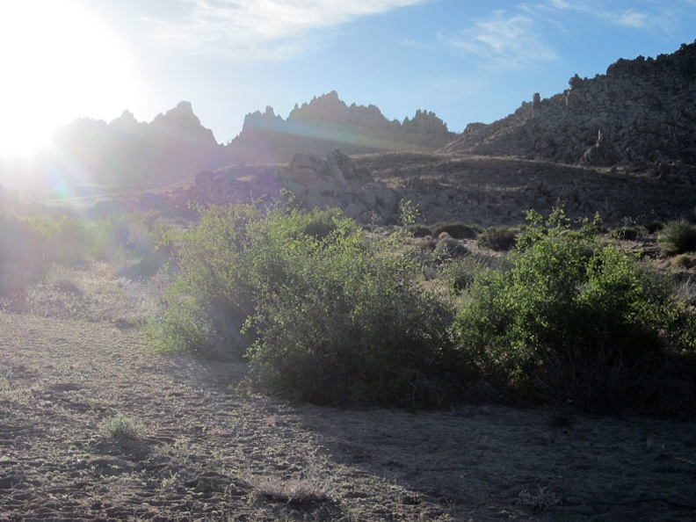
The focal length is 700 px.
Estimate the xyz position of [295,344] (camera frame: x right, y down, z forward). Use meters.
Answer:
(-0.70, 1.11, 9.38)

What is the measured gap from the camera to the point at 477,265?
47.6ft

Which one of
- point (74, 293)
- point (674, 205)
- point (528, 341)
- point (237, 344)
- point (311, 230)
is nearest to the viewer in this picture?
point (528, 341)

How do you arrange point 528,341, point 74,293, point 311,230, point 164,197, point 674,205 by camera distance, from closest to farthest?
point 528,341, point 74,293, point 311,230, point 674,205, point 164,197

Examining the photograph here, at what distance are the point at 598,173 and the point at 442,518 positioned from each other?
160 ft

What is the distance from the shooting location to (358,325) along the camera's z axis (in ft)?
30.6

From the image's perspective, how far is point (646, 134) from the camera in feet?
187

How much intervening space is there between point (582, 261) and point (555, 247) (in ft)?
1.65

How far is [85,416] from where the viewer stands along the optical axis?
7703 millimetres

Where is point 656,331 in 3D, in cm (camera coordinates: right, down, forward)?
(403, 93, 916)

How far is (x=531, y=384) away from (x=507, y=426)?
1.42 meters

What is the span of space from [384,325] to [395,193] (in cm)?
3686

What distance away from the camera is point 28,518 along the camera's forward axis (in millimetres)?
4953

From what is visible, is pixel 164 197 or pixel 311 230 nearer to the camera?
pixel 311 230

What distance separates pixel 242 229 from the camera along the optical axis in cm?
1400

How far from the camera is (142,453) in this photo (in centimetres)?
653

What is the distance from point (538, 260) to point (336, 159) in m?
44.3

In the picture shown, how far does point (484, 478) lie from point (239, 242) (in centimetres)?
849

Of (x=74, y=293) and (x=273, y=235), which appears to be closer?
(x=273, y=235)

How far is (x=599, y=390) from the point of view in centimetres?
845

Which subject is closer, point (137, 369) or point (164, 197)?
point (137, 369)

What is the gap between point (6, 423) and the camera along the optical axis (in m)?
7.14

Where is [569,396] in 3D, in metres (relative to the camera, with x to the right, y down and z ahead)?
(2.73, 1.67, 8.62)
